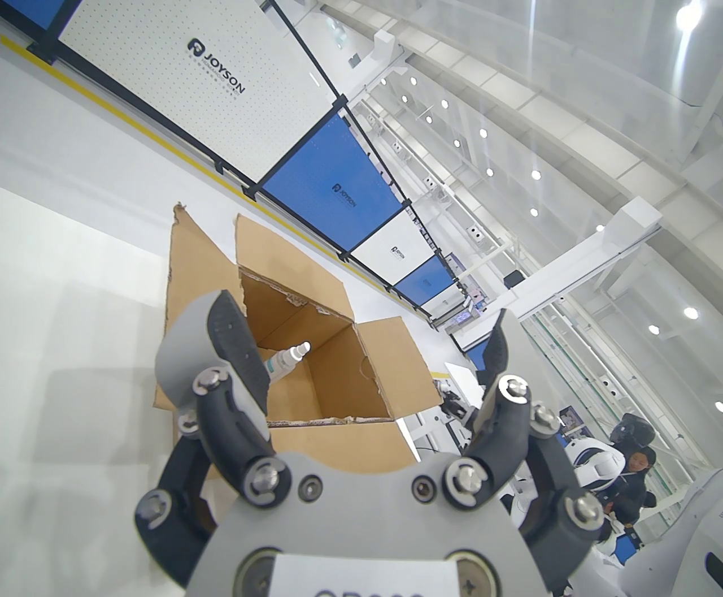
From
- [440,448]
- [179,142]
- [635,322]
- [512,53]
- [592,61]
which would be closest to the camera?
[179,142]

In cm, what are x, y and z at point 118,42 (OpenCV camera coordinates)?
(-142.0, -144.8, 134.3)

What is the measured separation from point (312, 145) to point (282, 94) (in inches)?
18.27

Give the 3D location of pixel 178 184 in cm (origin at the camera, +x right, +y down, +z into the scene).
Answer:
(-119.6, -72.3, 164.1)

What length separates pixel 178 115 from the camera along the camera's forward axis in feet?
5.750

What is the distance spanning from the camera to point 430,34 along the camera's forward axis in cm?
613.8

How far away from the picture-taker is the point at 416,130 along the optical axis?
7.607 m

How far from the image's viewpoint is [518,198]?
6.731m

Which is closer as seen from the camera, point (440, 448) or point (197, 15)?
point (197, 15)

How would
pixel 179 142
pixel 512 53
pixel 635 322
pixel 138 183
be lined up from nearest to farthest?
pixel 138 183 → pixel 179 142 → pixel 512 53 → pixel 635 322

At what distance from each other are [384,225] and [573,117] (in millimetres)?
4802

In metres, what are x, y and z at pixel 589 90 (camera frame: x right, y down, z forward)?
(3.840, -3.621, 4.286)

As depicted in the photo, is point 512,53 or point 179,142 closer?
point 179,142

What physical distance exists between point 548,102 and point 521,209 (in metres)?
2.345

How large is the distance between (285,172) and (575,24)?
5.241 meters

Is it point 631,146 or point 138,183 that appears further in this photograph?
point 631,146

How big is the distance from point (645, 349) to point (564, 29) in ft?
22.909

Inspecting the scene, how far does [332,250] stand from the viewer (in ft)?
11.642

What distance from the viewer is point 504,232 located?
22.656 ft

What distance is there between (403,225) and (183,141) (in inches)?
99.06

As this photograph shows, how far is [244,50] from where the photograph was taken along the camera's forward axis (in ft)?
5.321

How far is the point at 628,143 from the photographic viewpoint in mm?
4439

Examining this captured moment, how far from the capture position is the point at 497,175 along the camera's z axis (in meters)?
6.895
